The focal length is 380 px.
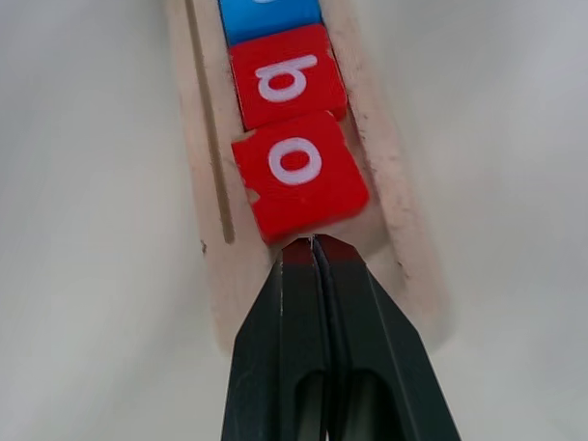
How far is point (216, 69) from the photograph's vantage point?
0.408 feet

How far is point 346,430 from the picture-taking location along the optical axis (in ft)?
0.202

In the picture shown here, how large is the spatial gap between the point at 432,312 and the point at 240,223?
0.057 meters

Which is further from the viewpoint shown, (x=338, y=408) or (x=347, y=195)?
(x=347, y=195)

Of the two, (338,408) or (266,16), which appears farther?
(266,16)

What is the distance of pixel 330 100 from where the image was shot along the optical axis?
0.109m

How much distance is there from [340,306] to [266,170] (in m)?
0.050

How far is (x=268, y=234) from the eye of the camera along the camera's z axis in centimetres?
10.0

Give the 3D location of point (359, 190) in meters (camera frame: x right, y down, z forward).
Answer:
(0.017, -0.008, 0.101)

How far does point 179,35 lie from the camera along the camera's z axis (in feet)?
0.426

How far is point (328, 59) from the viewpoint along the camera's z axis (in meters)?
0.113

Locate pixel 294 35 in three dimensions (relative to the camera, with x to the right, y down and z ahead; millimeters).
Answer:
(0, -57, 116)

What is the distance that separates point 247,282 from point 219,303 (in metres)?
0.010

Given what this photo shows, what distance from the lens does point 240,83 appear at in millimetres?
114

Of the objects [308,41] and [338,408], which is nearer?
[338,408]

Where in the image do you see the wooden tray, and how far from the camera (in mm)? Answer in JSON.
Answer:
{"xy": [197, 179], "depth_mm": 117}

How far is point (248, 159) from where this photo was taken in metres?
0.105

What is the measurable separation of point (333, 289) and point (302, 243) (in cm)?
2.4
